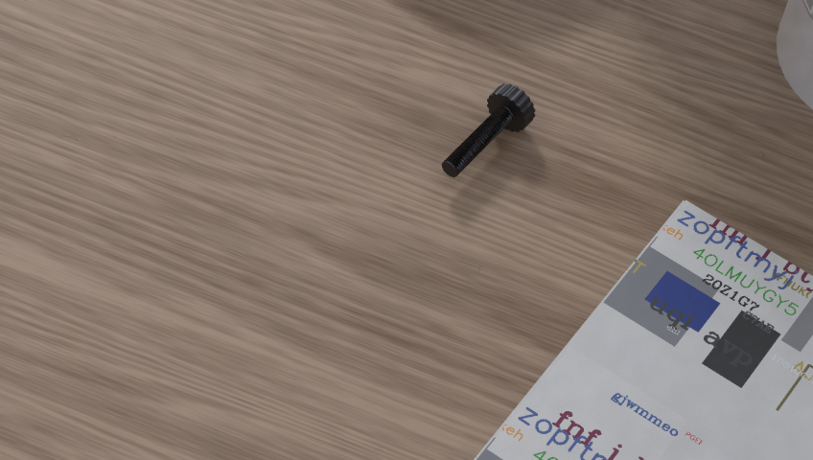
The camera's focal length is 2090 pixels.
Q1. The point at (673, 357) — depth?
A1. 77.0 cm.

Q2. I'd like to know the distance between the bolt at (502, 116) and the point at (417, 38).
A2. 6.0 cm.

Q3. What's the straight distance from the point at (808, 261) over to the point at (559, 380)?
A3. 12.6 cm.

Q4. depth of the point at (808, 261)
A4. 82.1 cm.

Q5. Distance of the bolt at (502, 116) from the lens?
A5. 83.2 cm.

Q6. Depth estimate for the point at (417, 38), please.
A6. 86.9 cm.

